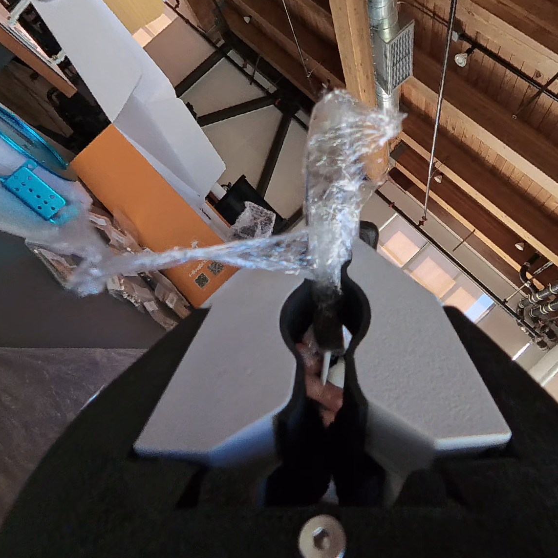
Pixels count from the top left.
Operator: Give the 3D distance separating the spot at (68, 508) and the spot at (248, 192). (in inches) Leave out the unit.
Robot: 100.6
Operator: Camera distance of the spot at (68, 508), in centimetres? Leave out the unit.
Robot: 6.2
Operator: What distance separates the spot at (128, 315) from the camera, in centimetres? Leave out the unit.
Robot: 37.1
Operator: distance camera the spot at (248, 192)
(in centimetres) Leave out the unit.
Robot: 254.5
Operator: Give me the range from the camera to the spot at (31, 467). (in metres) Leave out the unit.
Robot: 0.187
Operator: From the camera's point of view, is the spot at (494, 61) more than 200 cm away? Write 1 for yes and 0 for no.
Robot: 1
